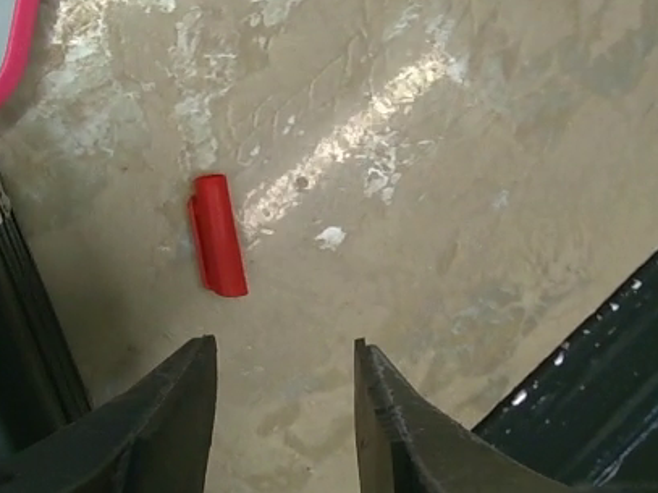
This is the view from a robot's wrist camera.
The z-distance from the camera to the point at <388, 120> is 23 centimeters.
The range from the camera to the point at <47, 254> is 20 centimeters.
Judging by eye, the point at <159, 435> is 9 centimeters from the camera.
Along the camera's viewing axis, the point at <574, 198> is 26 centimeters out.
